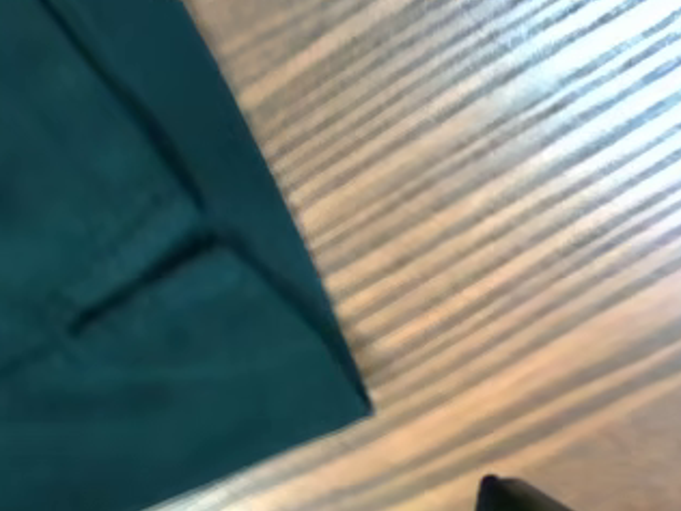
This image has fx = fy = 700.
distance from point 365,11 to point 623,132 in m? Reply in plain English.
Around 0.070 m, point to point.
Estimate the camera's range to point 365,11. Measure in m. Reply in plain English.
I'd estimate 0.142 m.
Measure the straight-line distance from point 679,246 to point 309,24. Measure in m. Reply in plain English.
roughly 0.115 m
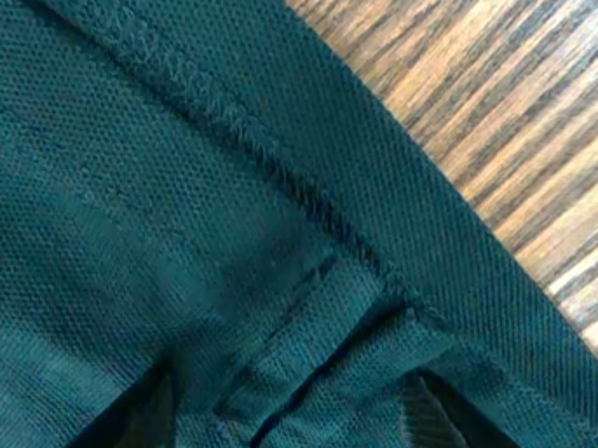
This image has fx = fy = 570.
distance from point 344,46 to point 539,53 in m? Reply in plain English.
Around 0.026 m, point to point.
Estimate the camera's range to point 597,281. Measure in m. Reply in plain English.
I'd estimate 0.088 m.
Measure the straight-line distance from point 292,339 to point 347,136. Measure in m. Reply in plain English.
roughly 0.035 m
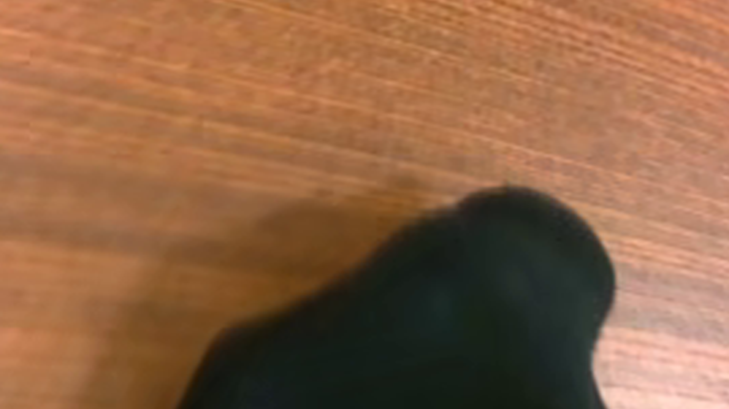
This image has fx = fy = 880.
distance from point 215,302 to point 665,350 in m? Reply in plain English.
Around 0.105 m, point to point.
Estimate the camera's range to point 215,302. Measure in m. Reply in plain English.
I'd estimate 0.154 m.
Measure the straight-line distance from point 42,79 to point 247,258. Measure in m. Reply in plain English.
roughly 0.047 m
